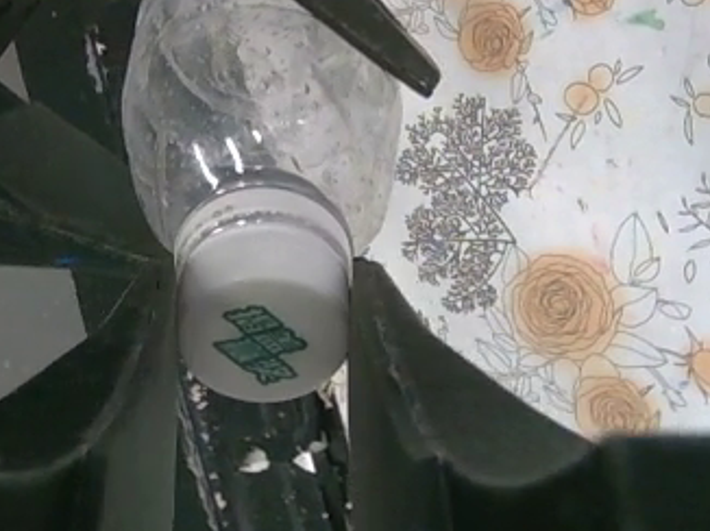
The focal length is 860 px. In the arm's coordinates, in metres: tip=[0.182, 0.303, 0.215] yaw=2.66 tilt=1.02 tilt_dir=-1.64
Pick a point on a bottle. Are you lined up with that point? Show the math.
Bottle: pixel (262, 127)
Where the gripper would land if lowered straight down: (574, 232)
Gap right in the image ≈ -0.007 m
Gap up in the image ≈ 0.027 m
Image right, in the arm's axes = (cos(yaw), sin(yaw)) = (cos(2.66), sin(2.66)) = (-0.886, 0.463)
Image up, in the arm's axes = (-sin(yaw), cos(yaw)) = (-0.463, -0.886)
Move = gap right × image right + gap up × image up = -0.007 × (-0.886, 0.463) + 0.027 × (-0.463, -0.886) = (-0.006, -0.027) m
Target = tip + move = (0.182, 0.303) + (-0.006, -0.027) = (0.176, 0.276) m
Length of the move = √((-0.006)² + (-0.027)²) = 0.028 m
Lined up (within 0.02 m)? 0.028 ≥ 0.02, so no
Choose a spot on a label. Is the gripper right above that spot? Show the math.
Label: pixel (262, 344)
Where the gripper would land if lowered straight down: (574, 232)
Gap right in the image ≈ 0.005 m (measured in the arm's xy plane; from this camera angle, the point appears left of the landing spot)
Gap up in the image ≈ -0.010 m
Image right, in the arm's axes = (cos(yaw), sin(yaw)) = (cos(2.66), sin(2.66)) = (-0.886, 0.463)
Image up, in the arm's axes = (-sin(yaw), cos(yaw)) = (-0.463, -0.886)
Move = gap right × image right + gap up × image up = 0.005 × (-0.886, 0.463) + (-0.010) × (-0.463, -0.886) = (0.000, 0.011) m
Target = tip + move = (0.182, 0.303) + (0.000, 0.011) = (0.182, 0.314) m
Length of the move = √(0.000² + 0.011²) = 0.011 m
Lined up (within 0.02 m)? 0.011 < 0.02, so yes
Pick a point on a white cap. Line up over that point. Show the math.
White cap: pixel (262, 247)
Where the gripper would land if lowered straight down: (574, 232)
Gap right in the image ≈ 0.006 m (measured in the arm's xy plane; from this camera angle, the point appears left of the landing spot)
Gap up in the image ≈ 0.005 m
Image right, in the arm's axes = (cos(yaw), sin(yaw)) = (cos(2.66), sin(2.66)) = (-0.886, 0.463)
Image up, in the arm's axes = (-sin(yaw), cos(yaw)) = (-0.463, -0.886)
Move = gap right × image right + gap up × image up = 0.006 × (-0.886, 0.463) + 0.005 × (-0.463, -0.886) = (-0.008, -0.002) m
Target = tip + move = (0.182, 0.303) + (-0.008, -0.002) = (0.174, 0.301) m
Length of the move = √((-0.008)² + (-0.002)²) = 0.008 m
Lined up before moving (within 0.02 m)? 0.008 < 0.02, so yes
